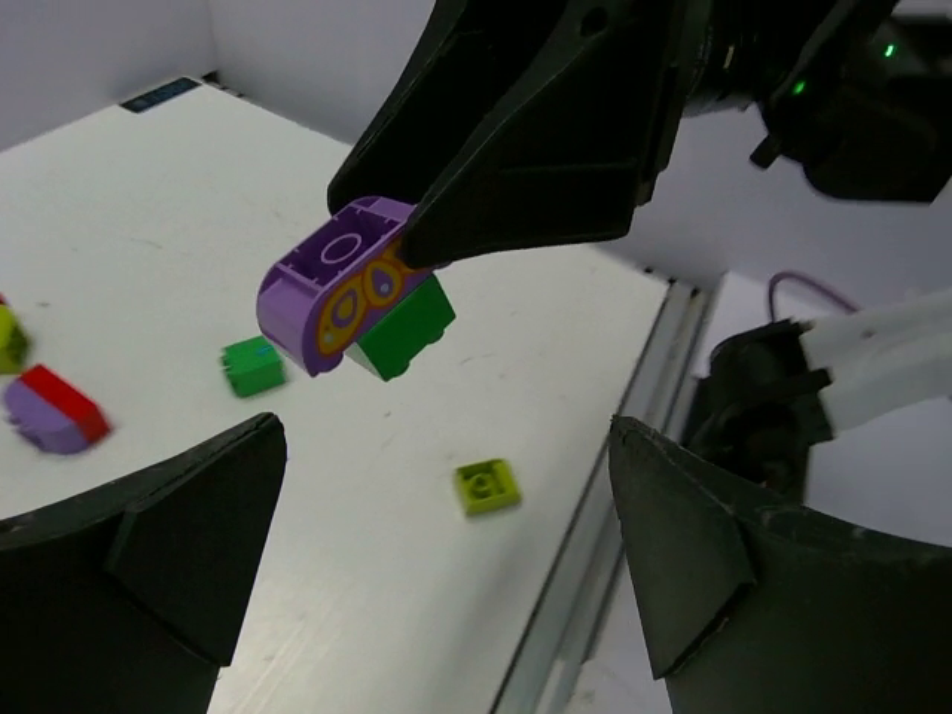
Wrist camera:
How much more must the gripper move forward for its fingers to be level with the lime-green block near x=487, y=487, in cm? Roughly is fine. About 13 cm, forward only.
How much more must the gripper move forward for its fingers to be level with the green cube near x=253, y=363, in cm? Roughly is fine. About 21 cm, forward only.
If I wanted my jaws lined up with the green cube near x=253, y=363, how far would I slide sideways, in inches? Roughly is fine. Estimate: 6 in to the left.
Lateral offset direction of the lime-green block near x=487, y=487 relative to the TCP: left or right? Should be right.
